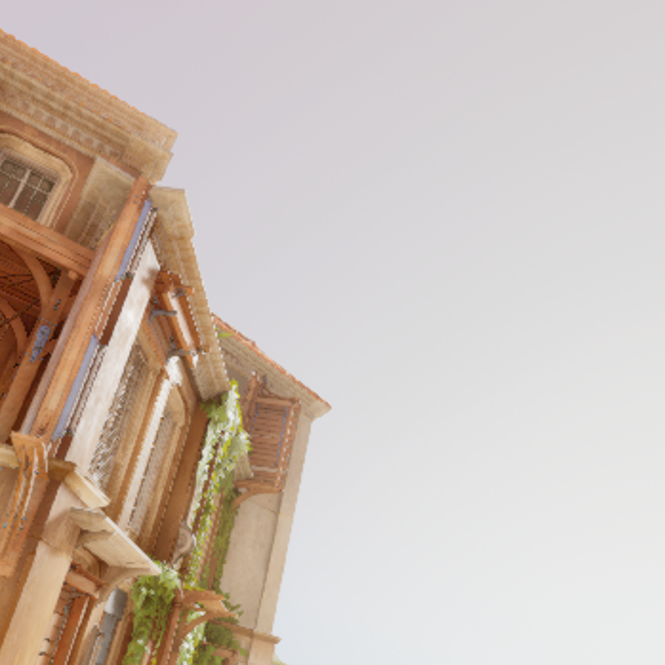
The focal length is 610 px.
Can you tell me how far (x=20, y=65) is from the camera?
58.0 feet

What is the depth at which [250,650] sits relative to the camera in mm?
16779

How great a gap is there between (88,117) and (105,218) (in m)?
4.93

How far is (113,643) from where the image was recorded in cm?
1050

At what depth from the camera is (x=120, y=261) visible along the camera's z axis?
27.5ft

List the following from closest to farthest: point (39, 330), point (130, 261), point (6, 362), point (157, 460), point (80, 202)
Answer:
point (130, 261)
point (39, 330)
point (80, 202)
point (6, 362)
point (157, 460)

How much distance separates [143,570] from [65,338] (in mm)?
3928

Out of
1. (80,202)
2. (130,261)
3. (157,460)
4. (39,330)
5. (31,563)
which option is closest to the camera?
(31,563)

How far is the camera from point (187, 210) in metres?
9.90

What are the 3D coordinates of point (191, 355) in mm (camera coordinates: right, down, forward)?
(-2654, 535, 11678)

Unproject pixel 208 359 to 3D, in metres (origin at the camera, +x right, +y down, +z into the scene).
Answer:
(-2.64, 0.69, 13.20)

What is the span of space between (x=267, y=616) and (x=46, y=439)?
44.3 feet

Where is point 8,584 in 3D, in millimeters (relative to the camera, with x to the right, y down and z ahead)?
(-3603, 2819, 6457)

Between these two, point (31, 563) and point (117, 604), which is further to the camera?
point (117, 604)

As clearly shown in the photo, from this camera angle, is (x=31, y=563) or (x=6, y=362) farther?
(x=6, y=362)

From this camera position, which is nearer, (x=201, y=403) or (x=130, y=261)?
(x=130, y=261)

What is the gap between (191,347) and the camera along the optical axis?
38.2 ft

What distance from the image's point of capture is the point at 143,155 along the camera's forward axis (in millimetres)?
14286

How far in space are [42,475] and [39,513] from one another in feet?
1.48

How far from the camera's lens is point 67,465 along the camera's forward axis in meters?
7.22

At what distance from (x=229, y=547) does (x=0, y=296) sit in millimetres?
10116

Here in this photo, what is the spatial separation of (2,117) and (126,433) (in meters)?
7.12

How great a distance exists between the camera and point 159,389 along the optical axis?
11368 millimetres
